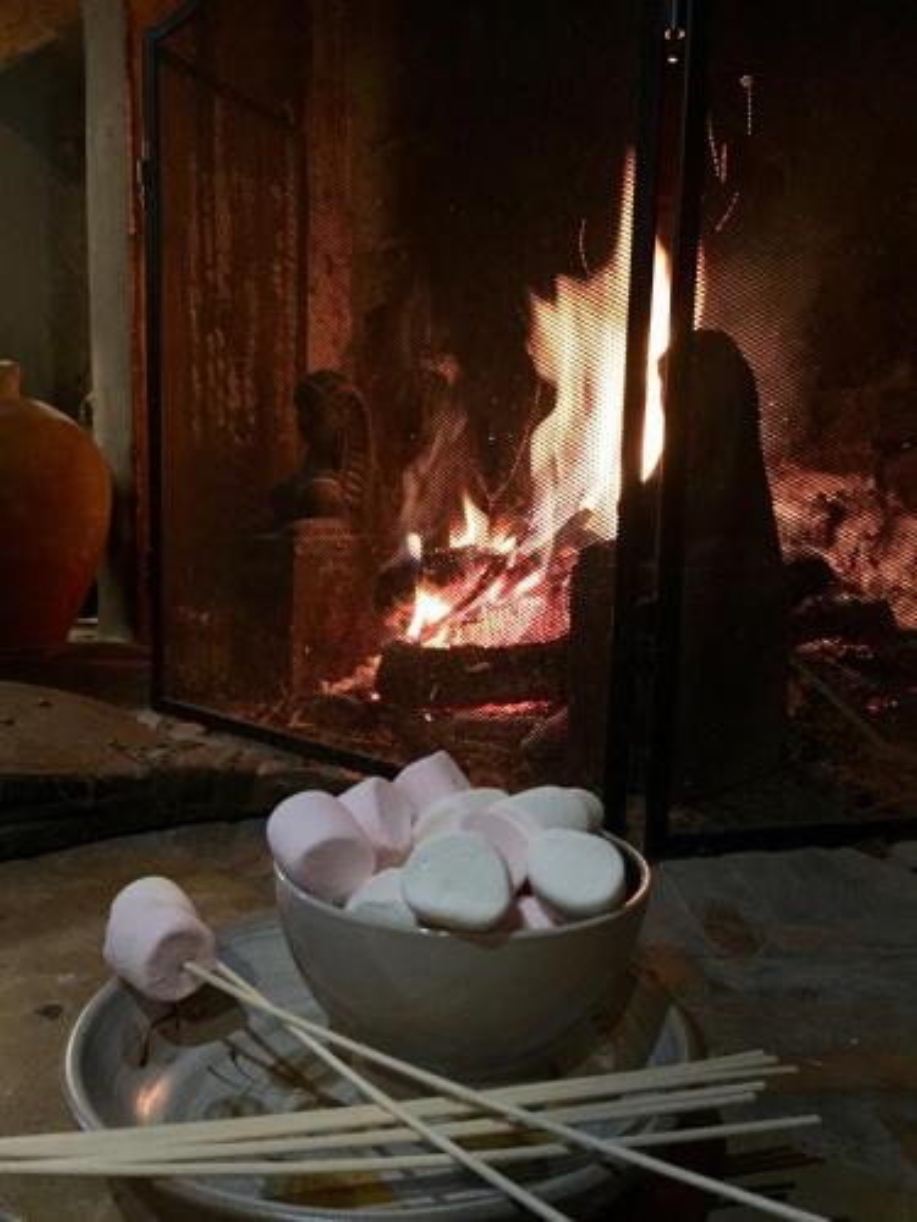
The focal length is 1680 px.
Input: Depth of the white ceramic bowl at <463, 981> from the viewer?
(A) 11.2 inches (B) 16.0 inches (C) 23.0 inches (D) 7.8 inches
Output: C
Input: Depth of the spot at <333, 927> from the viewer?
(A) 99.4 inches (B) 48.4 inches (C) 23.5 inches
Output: C
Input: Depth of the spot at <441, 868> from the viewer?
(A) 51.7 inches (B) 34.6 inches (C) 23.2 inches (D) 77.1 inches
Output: C
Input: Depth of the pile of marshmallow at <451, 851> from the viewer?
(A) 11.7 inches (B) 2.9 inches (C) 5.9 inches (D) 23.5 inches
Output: D
